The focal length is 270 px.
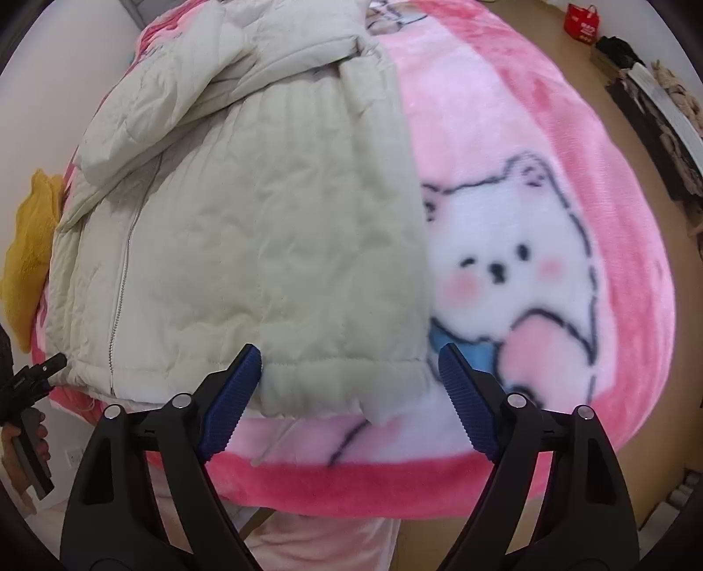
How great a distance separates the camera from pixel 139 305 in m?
0.16

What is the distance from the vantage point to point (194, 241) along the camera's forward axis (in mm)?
157

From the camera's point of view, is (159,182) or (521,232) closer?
(521,232)

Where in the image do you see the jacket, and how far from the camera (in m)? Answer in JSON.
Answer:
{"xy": [241, 219], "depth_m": 0.151}

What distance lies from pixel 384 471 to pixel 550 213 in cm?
18.4

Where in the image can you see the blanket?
(615,197)

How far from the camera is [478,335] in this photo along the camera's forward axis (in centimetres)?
13.0

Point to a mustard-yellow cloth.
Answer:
(31, 245)

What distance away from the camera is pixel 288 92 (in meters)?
0.17

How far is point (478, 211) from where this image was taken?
146 millimetres

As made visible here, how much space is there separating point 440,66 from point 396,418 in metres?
0.27

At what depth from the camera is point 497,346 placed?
0.13m

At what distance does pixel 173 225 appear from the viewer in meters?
0.17

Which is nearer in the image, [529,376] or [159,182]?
[529,376]

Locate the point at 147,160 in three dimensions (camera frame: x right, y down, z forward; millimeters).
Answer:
(-218, -127, 210)

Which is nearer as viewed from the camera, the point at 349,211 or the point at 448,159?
the point at 349,211

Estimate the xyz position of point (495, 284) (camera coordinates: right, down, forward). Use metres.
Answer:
(0.080, 0.003, 0.134)

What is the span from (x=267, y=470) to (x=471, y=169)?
0.24 metres

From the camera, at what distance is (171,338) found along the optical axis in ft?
0.48

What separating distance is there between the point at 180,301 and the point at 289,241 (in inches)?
3.37

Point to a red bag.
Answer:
(582,22)
